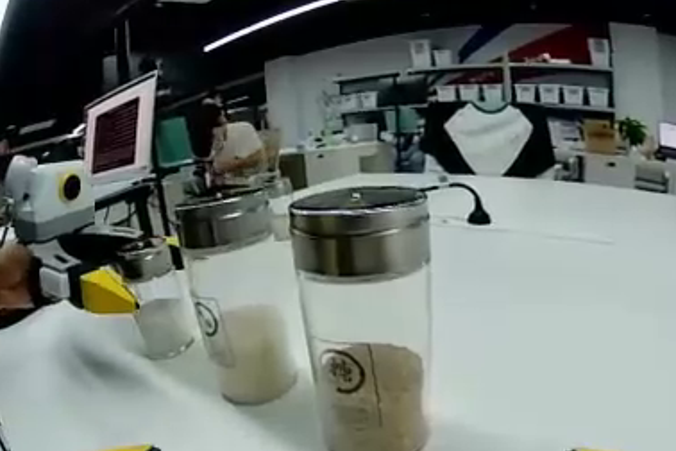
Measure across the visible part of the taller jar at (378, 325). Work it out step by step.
Actual size ≈ 5.0 cm
Edge pixels: (305, 332), (431, 321)
Apparent size = √((431 − 305)² + (332 − 321)²) = 126 px
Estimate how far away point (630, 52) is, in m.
3.135
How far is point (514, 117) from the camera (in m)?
1.171
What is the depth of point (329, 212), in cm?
12.3
